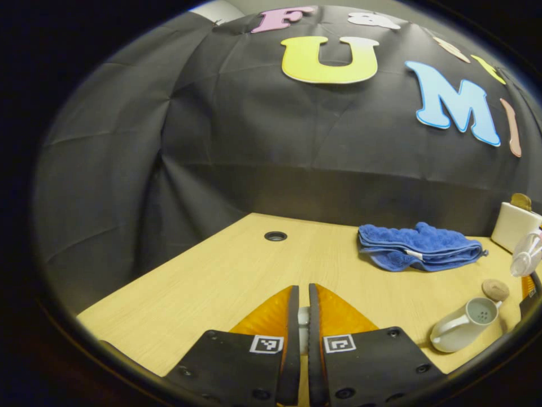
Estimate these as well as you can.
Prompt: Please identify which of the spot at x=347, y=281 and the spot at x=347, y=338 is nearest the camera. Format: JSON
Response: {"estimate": "spot at x=347, y=338"}

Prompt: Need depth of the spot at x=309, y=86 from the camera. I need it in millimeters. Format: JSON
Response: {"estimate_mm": 418}

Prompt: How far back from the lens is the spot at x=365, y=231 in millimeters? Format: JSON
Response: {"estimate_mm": 362}

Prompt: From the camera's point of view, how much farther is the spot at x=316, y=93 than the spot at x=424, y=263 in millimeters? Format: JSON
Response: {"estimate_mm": 182}

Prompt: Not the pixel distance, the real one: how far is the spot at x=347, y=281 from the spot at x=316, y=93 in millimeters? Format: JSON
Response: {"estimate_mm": 535}

